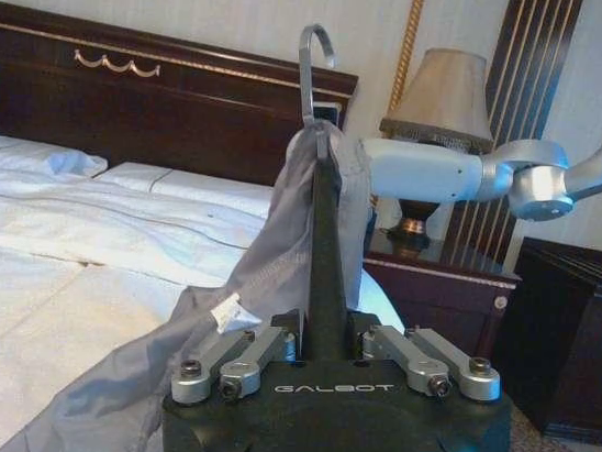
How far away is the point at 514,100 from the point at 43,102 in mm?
1979

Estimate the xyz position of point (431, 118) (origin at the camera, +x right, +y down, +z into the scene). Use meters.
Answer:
(0.456, -0.378, 1.512)

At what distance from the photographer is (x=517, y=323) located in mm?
1880

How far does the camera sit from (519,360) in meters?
1.831

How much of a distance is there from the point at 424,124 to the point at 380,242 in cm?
44.4

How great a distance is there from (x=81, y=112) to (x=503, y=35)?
5.843 ft

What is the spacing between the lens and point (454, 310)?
148.7 centimetres

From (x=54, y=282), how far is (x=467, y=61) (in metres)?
1.459

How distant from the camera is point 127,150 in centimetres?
181.7

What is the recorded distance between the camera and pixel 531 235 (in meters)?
1.996

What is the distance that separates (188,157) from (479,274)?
4.039 feet

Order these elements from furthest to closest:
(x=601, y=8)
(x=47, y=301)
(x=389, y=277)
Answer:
(x=601, y=8) > (x=389, y=277) > (x=47, y=301)

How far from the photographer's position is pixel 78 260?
32.17 inches

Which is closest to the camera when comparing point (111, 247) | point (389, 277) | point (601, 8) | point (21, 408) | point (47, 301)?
point (21, 408)

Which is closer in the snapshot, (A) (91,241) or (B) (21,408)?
(B) (21,408)

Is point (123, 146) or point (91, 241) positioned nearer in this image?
point (91, 241)

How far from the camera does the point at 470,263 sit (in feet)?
5.119

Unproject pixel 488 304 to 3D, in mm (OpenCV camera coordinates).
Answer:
(642, 267, 1483)

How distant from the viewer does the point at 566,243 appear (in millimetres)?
2013

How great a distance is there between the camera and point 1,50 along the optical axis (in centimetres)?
170.8

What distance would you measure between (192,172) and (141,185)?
0.454 meters

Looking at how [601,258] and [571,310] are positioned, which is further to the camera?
[601,258]

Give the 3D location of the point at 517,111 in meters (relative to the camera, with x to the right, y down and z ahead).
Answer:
(0.932, -0.492, 1.850)
